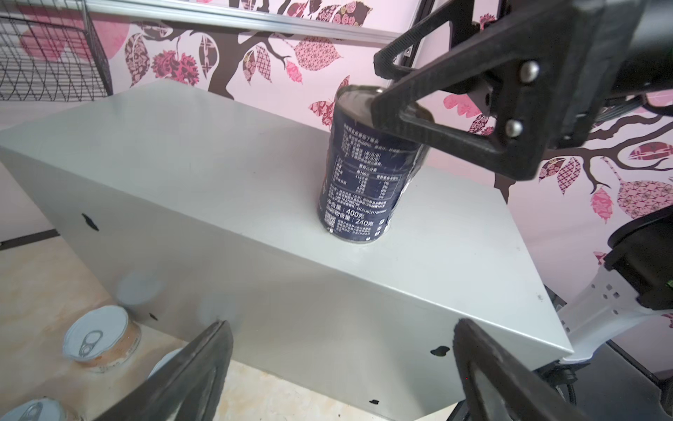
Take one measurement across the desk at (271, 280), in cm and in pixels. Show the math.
Actual span ≈ 38.3 cm
Edge pixels: (244, 363), (321, 131)
Span in the image = √((321 - 244)² + (363 - 131)²) = 244 px
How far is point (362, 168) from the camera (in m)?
0.166
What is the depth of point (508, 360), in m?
0.072
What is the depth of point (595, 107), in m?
0.105
